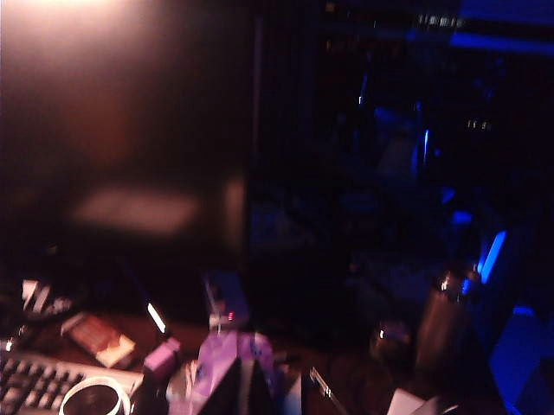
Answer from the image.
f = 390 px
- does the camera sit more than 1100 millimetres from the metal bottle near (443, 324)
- no
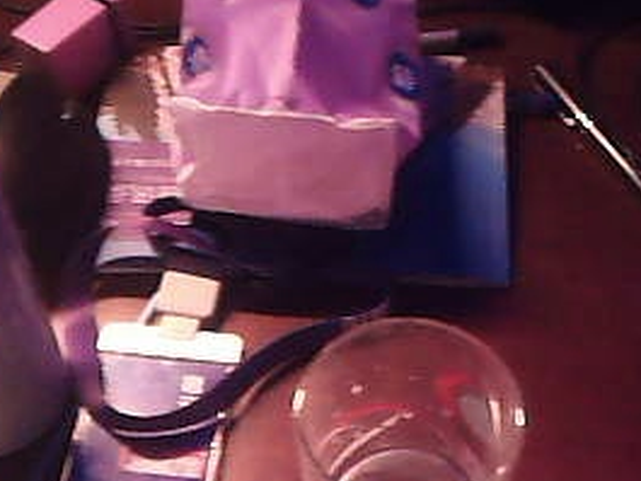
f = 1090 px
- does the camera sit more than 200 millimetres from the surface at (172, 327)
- yes
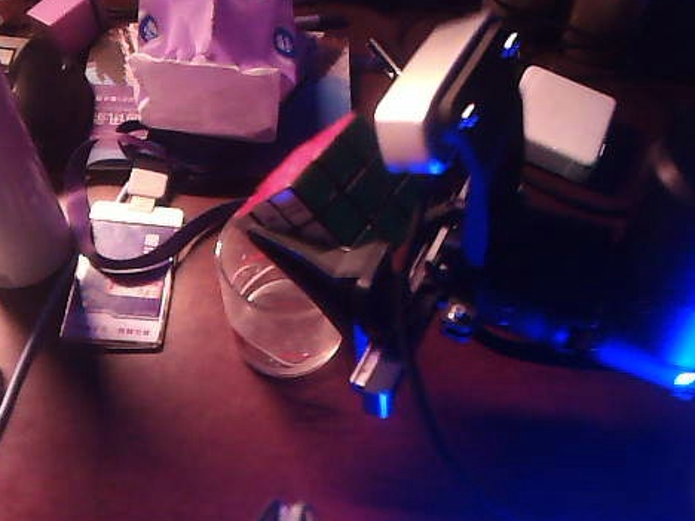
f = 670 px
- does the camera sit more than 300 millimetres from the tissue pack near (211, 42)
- yes
